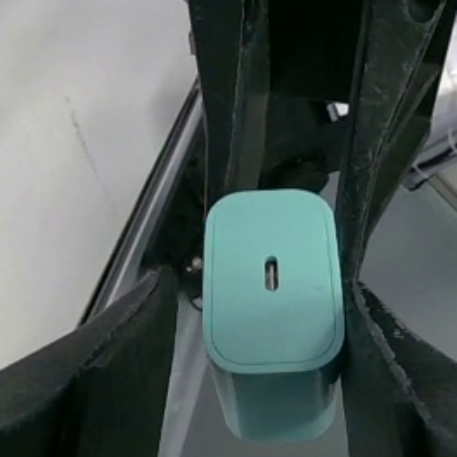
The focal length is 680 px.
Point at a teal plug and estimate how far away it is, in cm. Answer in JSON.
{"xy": [272, 322], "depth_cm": 13.0}
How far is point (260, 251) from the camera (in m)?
0.140
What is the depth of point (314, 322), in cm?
13.0
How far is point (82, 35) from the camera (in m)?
0.550
